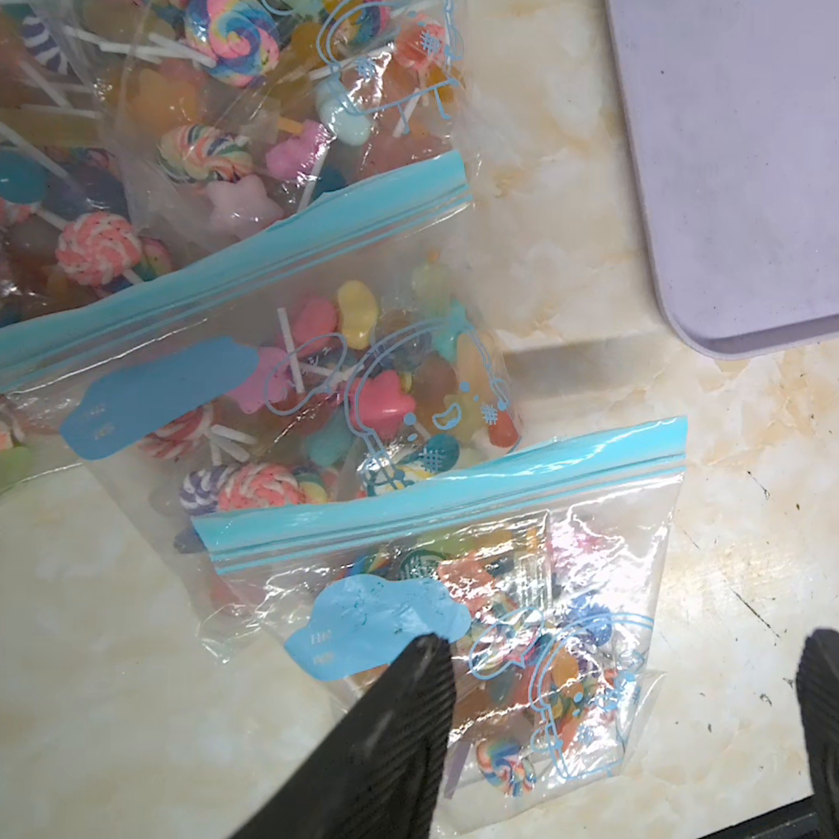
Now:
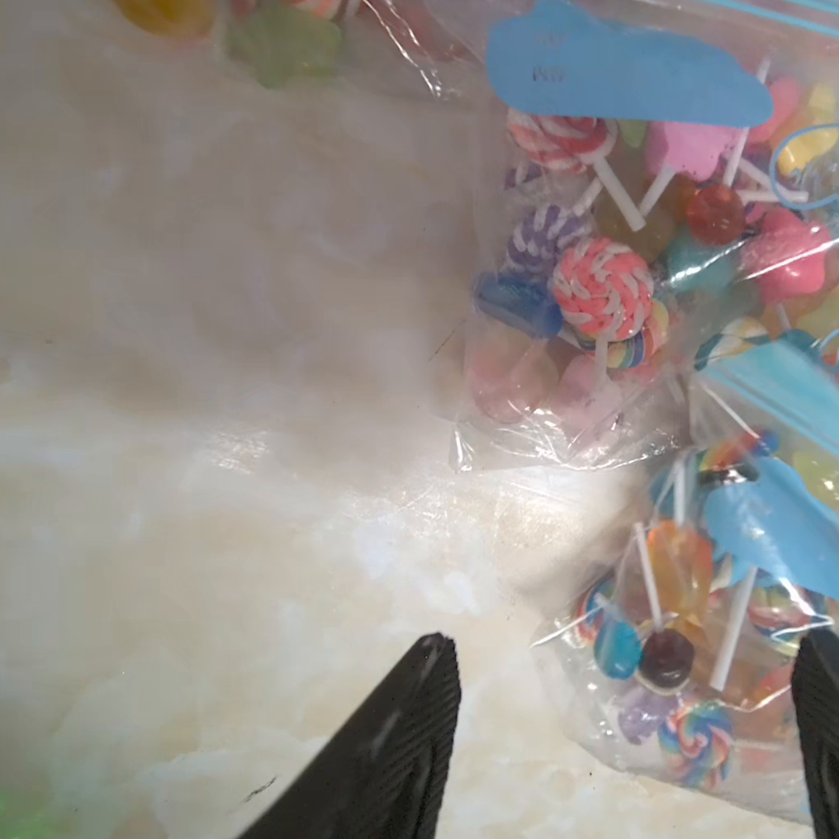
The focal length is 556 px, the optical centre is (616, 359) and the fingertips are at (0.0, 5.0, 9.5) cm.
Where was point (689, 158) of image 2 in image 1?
[258, 396]
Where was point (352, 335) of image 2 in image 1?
[130, 614]
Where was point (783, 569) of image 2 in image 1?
[442, 621]
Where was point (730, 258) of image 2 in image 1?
[343, 425]
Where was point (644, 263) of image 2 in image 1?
[281, 467]
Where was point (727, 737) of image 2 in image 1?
[517, 757]
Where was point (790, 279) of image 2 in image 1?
[381, 421]
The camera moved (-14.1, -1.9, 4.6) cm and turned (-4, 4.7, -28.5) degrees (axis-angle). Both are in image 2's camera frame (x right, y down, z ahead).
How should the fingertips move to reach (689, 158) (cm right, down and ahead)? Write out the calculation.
In image 1: (258, 396)
Lens distortion: small
With the camera's turn undone = (258, 396) rotated by (4, -4.7, 28.5) degrees = (226, 161)
Disparity in x = 226 - 689 = -463 px
Pixels from centre = 226 - 616 = -390 px
Depth = (focal length * move right - pixels from centre * move ahead) / disparity = (556 * (-14.1) - (-390) * 4.6) / (-463) = (-7839.6 - (-1794)) / (-463) = -6045.6 / (-463) = 13.1 cm
Right of the camera ≈ 1.7 cm
Down from the camera ≈ -4.4 cm
From the fingertips = (right, down, depth) - fingertips = (1.7, -4.4, 13.1) - (0.0, 5.0, 9.5) = (1.7, -9.4, 3.6) cm
Between the fingers? no
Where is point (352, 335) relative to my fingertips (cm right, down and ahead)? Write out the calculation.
In image 1: (130, 614)
Lens distortion: small
With the camera's turn undone = (130, 614) rotated by (4, -4.7, 28.5) degrees = (-8, 300)
Disparity in x = -8 - 352 = -360 px
Pixels from centre = -8 - 616 = -624 px
Depth = (focal length * move right - pixels from centre * move ahead) / disparity = (556 * (-14.1) - (-624) * 4.6) / (-360) = (-7839.6 - (-2870.4)) / (-360) = -4969.2 / (-360) = 13.8 cm
Right of the camera = (x - centre x) * depth / focal length = (352 - 616) * 13.8 / 556 = -6.6 cm
Down from the camera = (y - centre y) * depth / focal length = (335 - 359) * 13.8 / 556 = -0.6 cm
From the fingertips = (right, down, depth) - fingertips = (-6.6, -0.6, 13.8) - (0.0, 5.0, 9.5) = (-6.6, -5.6, 4.3) cm
Between the fingers? no
